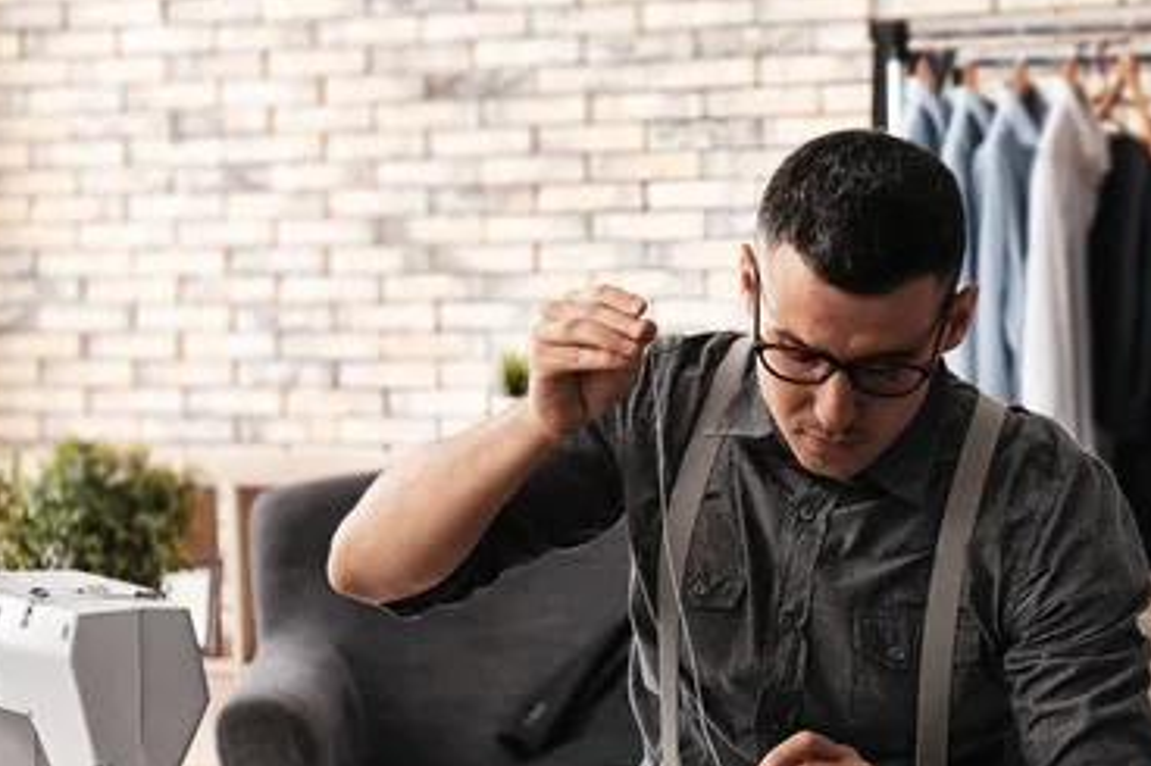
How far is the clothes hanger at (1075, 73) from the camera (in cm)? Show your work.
Edges: (1074, 48), (1081, 106)
Actual size ≈ 11.3 cm
Size in the image = √((1081 - 1074)² + (106 - 48)²) = 58 px
Focal length ≈ 2530 px
Distance from the camera = focal length · actual size / size in the image = 2530 · 11.3 / 58 = 492.9 cm
